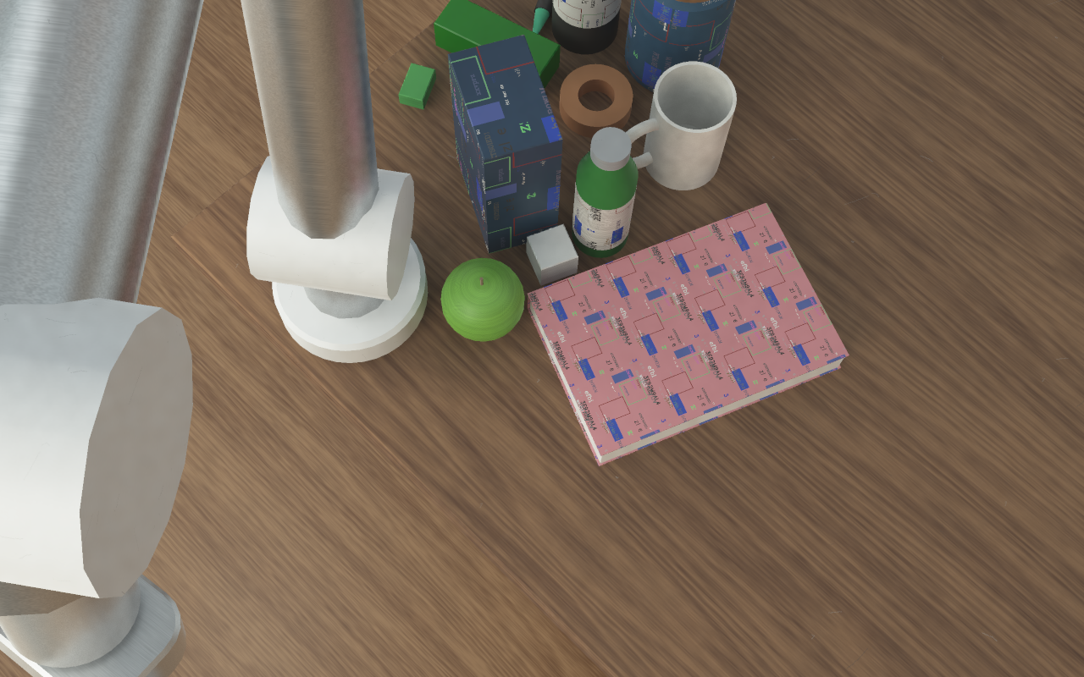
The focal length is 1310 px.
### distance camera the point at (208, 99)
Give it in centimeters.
222.8 cm

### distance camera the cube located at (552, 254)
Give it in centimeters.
105.9 cm

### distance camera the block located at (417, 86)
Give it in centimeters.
113.5 cm

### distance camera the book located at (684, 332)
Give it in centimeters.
103.9 cm

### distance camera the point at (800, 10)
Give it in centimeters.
119.0 cm

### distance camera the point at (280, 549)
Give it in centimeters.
194.4 cm

